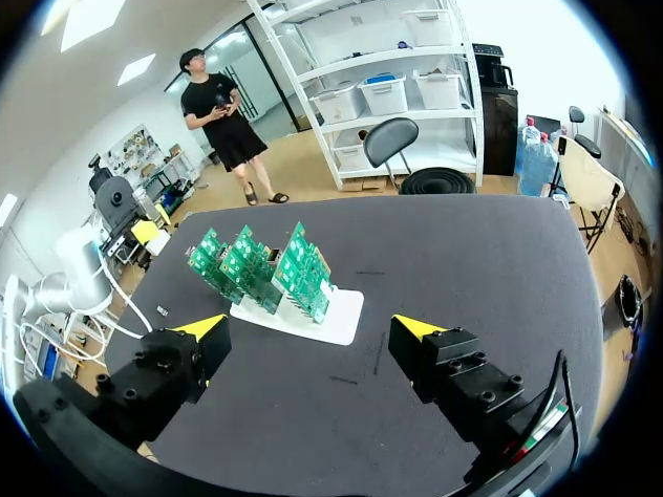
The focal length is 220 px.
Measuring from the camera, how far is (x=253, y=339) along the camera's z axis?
1.033ft

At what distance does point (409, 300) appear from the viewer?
0.276 m

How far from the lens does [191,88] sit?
38.28 inches

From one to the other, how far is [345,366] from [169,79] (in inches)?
220.39

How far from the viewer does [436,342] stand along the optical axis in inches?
3.04

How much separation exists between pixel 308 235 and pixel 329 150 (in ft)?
4.310

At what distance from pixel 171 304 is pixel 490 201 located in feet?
2.421

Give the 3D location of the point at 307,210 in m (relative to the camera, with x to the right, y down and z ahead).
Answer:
(-0.052, -0.085, 0.486)

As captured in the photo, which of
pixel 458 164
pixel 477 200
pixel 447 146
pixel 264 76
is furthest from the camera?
pixel 264 76

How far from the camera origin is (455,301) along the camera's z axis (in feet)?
0.815

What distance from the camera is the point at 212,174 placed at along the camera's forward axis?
3.699 meters

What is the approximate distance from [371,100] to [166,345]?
1439mm

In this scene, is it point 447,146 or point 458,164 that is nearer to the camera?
point 458,164

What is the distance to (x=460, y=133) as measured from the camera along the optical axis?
1.452 metres

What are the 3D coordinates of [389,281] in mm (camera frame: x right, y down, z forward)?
(83, 47, 305)

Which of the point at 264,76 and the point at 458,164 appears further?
the point at 264,76

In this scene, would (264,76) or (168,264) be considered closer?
(168,264)

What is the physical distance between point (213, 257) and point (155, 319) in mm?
367

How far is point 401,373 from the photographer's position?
21.8 centimetres

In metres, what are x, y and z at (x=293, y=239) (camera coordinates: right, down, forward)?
(-0.036, -0.008, 0.206)

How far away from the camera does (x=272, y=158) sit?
2894 mm

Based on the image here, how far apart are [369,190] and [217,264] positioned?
4.818ft

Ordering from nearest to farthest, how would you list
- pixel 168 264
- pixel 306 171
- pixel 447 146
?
1. pixel 168 264
2. pixel 447 146
3. pixel 306 171
